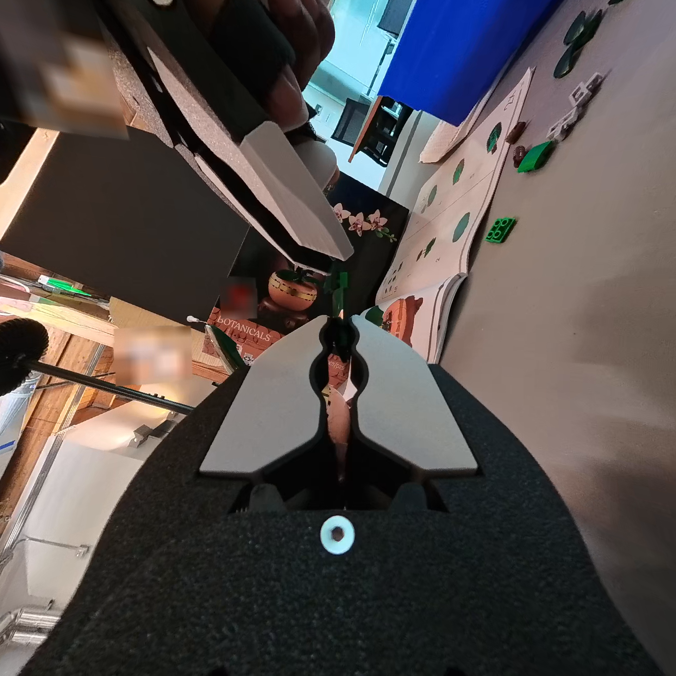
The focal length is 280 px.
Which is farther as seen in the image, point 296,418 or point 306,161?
point 306,161

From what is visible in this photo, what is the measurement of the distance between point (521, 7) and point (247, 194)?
12.30 inches

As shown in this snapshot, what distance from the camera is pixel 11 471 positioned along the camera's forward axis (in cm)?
382.4

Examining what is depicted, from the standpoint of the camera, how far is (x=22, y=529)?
153.09 inches

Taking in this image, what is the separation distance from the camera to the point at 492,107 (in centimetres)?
28.9

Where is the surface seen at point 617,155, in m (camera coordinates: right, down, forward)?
(0.130, -0.085, 0.132)

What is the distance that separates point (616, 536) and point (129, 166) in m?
0.69

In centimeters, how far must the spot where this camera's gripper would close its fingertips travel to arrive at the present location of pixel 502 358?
8.8

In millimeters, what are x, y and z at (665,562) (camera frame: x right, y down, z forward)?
(85, 58, 73)

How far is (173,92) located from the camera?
103mm

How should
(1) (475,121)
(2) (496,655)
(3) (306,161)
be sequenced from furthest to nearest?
(1) (475,121)
(3) (306,161)
(2) (496,655)

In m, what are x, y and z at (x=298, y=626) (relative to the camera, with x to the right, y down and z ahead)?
(-0.006, 0.041, 0.040)

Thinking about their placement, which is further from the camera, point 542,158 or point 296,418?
point 542,158

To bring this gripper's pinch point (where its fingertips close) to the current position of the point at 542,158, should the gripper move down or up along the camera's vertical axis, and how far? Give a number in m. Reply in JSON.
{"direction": "up", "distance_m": 0.103}

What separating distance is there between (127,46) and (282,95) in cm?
5.5

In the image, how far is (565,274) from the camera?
0.13 metres

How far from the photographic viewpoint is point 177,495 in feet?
0.20

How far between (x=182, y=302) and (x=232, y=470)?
463 millimetres

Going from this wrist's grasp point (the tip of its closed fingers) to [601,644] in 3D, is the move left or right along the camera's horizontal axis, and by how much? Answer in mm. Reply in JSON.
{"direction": "right", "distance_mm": 38}

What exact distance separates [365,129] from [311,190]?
2.68 metres

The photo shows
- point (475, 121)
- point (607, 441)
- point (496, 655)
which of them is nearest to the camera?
point (496, 655)

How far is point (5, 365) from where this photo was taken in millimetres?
1319

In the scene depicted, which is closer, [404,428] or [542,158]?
[404,428]

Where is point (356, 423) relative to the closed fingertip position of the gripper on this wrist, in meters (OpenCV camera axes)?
(0.005, 0.031, -0.070)

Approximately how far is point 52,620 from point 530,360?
6.45 m

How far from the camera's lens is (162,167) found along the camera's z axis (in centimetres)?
47.9

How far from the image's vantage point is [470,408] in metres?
0.08
